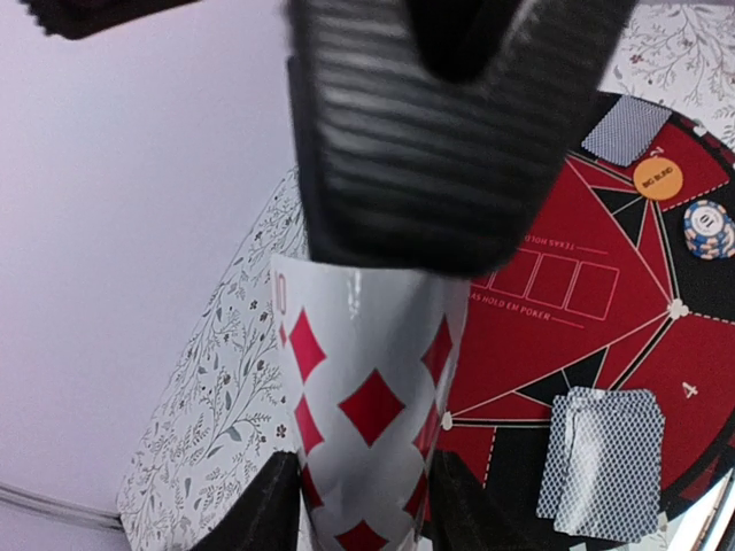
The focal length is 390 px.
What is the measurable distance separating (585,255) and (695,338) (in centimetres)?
11.8

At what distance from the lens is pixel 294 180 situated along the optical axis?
0.675 m

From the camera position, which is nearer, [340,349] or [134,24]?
[340,349]

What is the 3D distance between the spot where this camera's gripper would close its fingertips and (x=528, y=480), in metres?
0.214

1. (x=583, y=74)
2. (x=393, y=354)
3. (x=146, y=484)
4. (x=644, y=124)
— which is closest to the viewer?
(x=583, y=74)

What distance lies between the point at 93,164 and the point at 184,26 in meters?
0.270

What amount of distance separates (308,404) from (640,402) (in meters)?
0.242

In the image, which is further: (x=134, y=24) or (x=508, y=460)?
(x=134, y=24)

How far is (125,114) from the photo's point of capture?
49.8 centimetres

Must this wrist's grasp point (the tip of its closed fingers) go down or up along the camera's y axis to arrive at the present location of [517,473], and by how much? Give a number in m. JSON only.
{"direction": "down", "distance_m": 0.098}

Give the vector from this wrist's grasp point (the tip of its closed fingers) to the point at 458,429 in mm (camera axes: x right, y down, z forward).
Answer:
(76, 78, 201)

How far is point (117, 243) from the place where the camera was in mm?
534

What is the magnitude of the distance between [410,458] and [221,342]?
1.813 ft

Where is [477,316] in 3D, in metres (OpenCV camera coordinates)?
(0.100, 0.041, 0.336)

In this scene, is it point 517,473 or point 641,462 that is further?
point 517,473

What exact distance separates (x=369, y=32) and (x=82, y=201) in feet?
2.076

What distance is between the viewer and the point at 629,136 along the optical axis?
30.9 cm

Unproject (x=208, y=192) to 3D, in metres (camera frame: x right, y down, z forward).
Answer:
(-0.264, -0.132, 0.619)

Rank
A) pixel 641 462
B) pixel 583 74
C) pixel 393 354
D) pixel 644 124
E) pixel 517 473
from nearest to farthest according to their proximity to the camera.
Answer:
pixel 583 74
pixel 393 354
pixel 641 462
pixel 517 473
pixel 644 124

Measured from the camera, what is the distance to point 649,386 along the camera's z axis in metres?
0.218

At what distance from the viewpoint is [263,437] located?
424 mm

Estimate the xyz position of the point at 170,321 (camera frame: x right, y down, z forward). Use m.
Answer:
(-0.335, 0.089, 0.617)

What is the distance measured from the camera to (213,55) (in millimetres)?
564

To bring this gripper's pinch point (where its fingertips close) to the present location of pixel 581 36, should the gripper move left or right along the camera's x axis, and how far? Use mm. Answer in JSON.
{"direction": "right", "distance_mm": 20}

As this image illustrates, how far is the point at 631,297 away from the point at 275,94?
2.118 feet

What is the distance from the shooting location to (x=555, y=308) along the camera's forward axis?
293 mm

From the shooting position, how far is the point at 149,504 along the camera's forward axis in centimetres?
49.8
